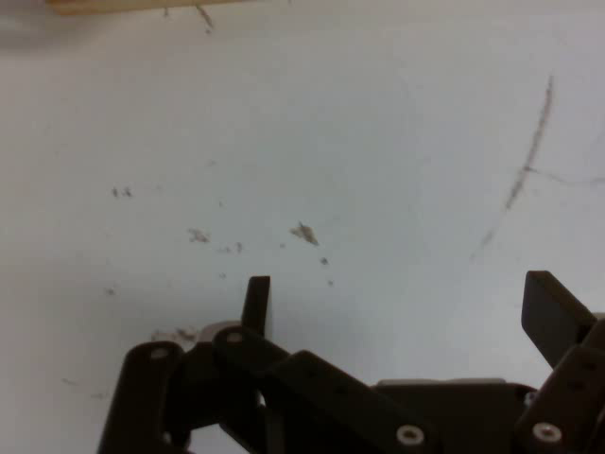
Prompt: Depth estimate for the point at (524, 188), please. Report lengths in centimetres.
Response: about 38.3 cm

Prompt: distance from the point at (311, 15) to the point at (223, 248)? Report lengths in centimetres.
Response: about 17.6 cm

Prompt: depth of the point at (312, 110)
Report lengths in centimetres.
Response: about 39.8 cm

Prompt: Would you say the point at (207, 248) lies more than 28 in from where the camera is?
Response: no

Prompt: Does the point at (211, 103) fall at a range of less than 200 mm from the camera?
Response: no

